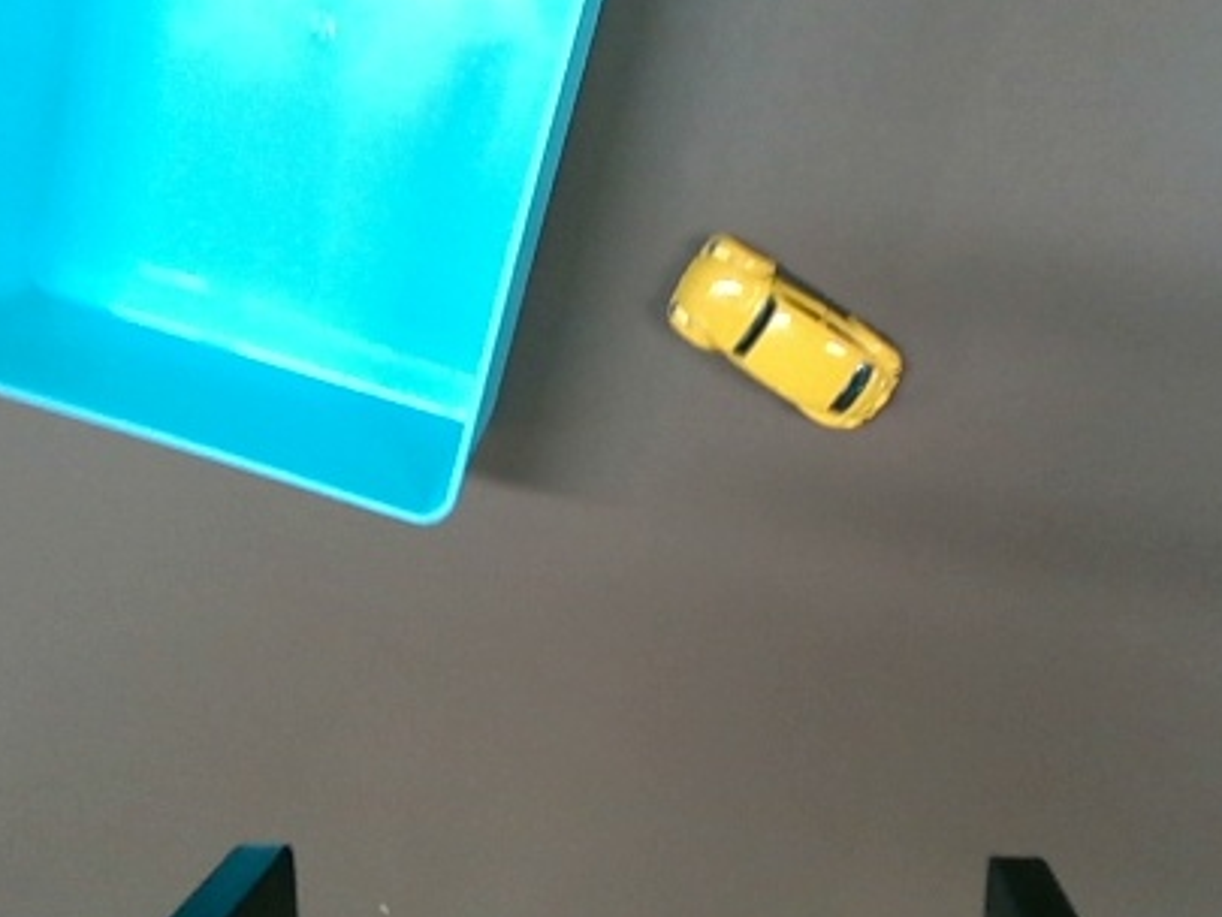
Query: distance camera the car
1. 14.0 inches
2. 10.0 inches
3. 19.7 inches
4. 7.1 inches
Result: 3
Query: What's your best estimate of how long the car is?
1. 4.1 inches
2. 14.1 inches
3. 2.2 inches
4. 7.6 inches
Result: 1
Query: How much jaw opening does the car require?
1. 0.8 inches
2. 1.7 inches
3. 3.6 inches
4. 7.6 inches
Result: 2
